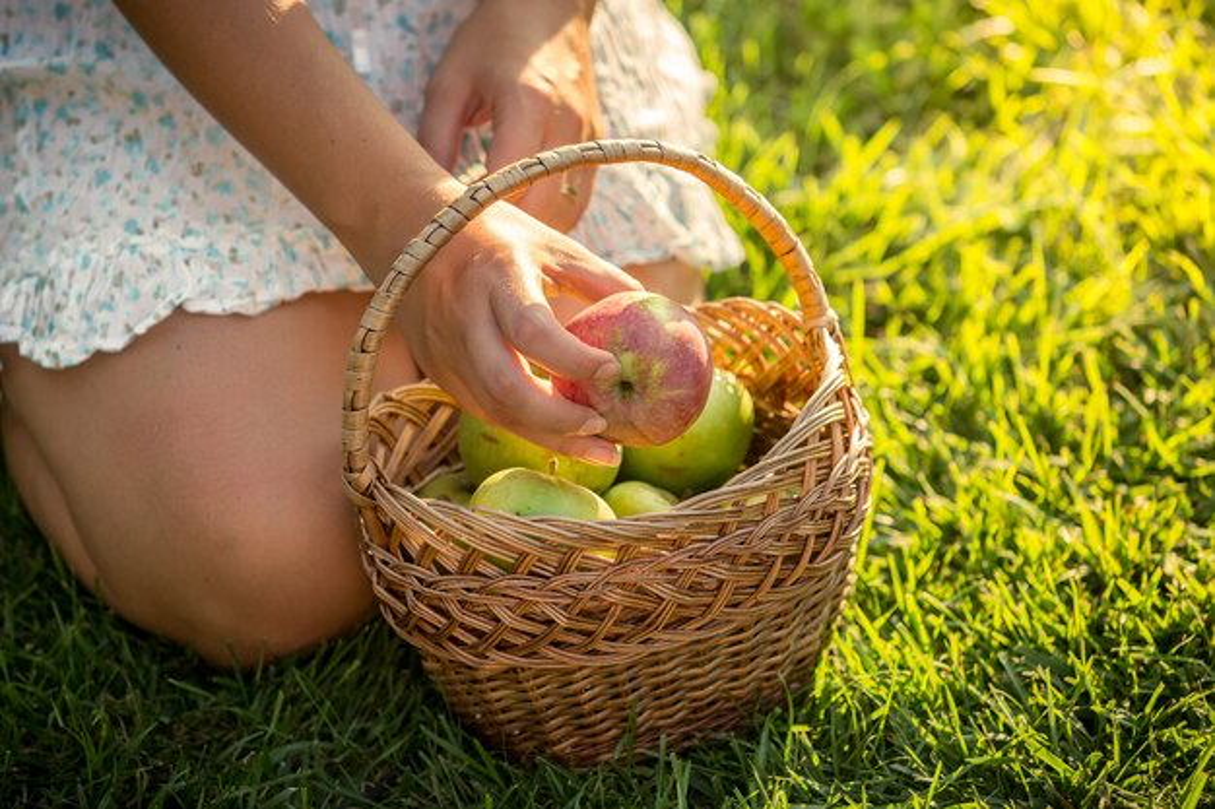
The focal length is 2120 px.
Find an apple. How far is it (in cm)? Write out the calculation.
Location: (645, 367)
Opposite edges: (625, 293), (662, 443)
Size in the image = √((662 - 625)² + (443 - 293)²) = 154 px
True size ≈ 7.4 cm
Distance = focal length · true size / size in the image = 2120 · 7.4 / 154 = 101.9 cm
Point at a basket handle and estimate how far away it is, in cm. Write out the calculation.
Location: (509, 187)
Opposite edges: (350, 350), (742, 183)
Size in the image = √((742 - 350)² + (350 - 183)²) = 426 px
True size ≈ 20.1 cm
Distance = focal length · true size / size in the image = 2120 · 20.1 / 426 = 100.0 cm
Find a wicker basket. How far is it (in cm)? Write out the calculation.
Location: (670, 571)
Opposite edges: (431, 676), (845, 355)
Size in the image = √((845 - 431)² + (676 - 355)²) = 524 px
True size ≈ 25.5 cm
Distance = focal length · true size / size in the image = 2120 · 25.5 / 524 = 103.2 cm
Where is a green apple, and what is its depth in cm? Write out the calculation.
Location: (523, 454)
Opposite edges: (459, 439), (614, 480)
Size in the image = √((614 - 459)² + (480 - 439)²) = 160 px
True size ≈ 8.4 cm
Distance = focal length · true size / size in the image = 2120 · 8.4 / 160 = 111.3 cm
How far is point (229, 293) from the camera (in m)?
1.166
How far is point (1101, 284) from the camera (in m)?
1.413
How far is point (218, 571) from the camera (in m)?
1.152
